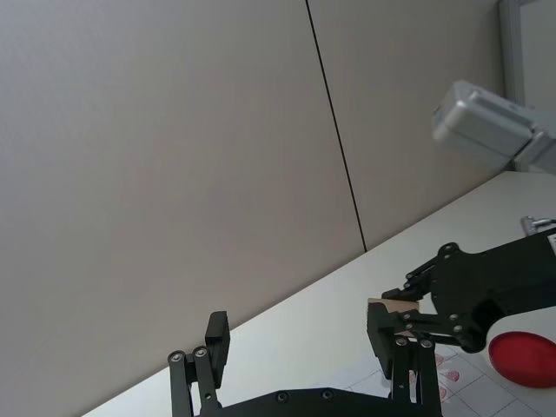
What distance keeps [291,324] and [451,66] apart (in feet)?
1.82

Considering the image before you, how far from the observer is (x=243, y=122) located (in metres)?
0.47

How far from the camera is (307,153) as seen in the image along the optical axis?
524mm

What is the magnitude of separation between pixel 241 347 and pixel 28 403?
9.72 inches

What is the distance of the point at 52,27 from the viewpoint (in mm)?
358

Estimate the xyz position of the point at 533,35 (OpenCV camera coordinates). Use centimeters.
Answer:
(48.2, -31.9, 64.3)

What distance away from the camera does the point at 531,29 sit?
25.29 inches

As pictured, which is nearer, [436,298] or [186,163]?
[436,298]

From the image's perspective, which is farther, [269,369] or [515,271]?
[269,369]

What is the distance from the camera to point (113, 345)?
426 mm

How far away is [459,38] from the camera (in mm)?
643

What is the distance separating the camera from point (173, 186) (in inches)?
17.25

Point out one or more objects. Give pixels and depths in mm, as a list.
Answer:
- stamp (399, 306): 292 mm

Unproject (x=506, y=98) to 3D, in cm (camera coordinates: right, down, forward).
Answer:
(48.2, -22.2, 71.8)

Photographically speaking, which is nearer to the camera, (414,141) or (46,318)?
(46,318)

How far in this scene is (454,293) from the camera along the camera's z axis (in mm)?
238

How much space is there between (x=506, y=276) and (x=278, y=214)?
1.107 ft

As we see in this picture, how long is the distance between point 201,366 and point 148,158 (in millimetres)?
322
